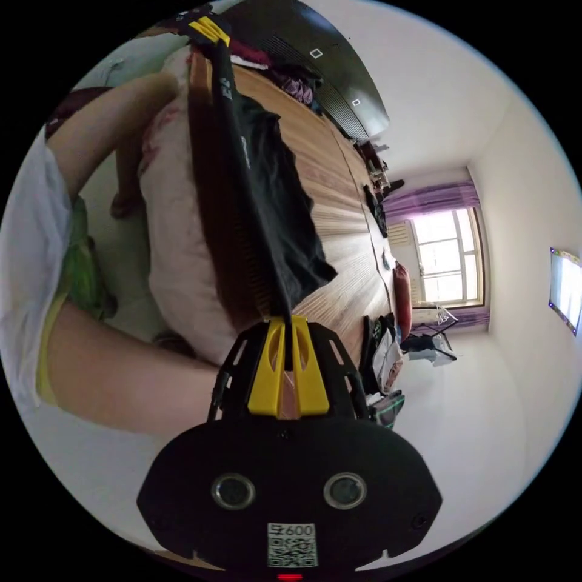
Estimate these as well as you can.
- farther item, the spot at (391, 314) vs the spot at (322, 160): The spot at (391, 314).
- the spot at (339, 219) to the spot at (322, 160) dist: 0.50 m.
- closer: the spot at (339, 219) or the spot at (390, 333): The spot at (339, 219).
